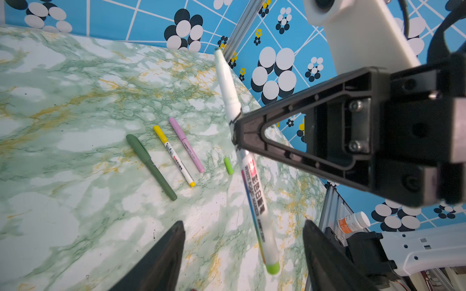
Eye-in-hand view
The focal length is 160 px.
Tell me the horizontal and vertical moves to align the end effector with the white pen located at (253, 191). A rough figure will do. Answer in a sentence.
It needs 1 cm right and 2 cm up.

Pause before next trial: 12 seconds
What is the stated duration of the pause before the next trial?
12 seconds

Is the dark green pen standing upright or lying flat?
Lying flat

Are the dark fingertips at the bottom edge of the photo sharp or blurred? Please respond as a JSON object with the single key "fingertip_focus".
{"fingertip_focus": "blurred"}

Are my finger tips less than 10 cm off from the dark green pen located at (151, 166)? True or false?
False

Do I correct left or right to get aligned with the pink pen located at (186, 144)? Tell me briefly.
Hmm, left.

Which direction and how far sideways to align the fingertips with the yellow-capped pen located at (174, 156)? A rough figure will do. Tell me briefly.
13 cm left, roughly.

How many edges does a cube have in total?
A cube has twelve edges.

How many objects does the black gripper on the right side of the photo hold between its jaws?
The gripper holds one object.

